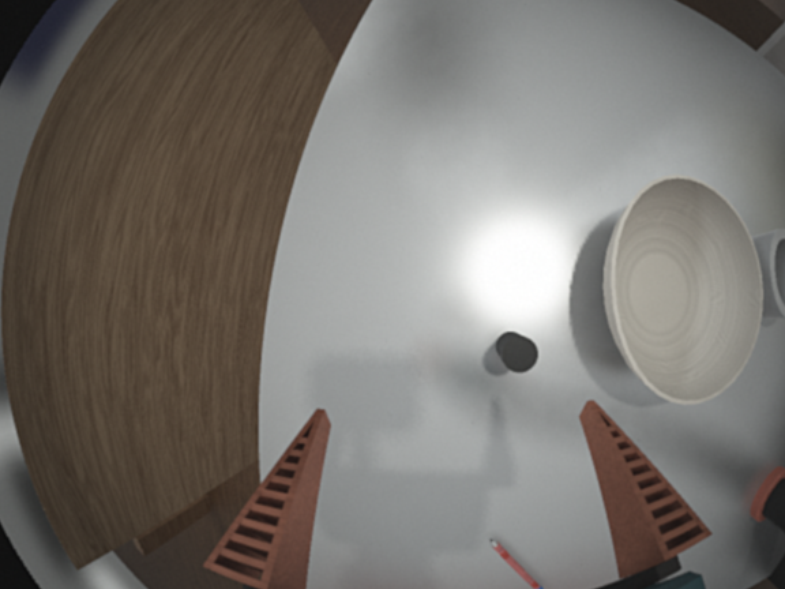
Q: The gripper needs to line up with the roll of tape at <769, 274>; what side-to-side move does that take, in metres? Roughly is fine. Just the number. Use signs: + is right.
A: +0.32
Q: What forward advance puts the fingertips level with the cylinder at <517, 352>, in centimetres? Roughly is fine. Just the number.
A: 8
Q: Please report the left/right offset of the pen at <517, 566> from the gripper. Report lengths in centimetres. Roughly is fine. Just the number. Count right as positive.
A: +8
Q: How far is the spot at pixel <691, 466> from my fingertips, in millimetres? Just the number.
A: 322
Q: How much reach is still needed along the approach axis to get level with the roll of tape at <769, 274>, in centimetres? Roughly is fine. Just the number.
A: 8
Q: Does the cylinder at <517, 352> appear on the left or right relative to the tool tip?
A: right
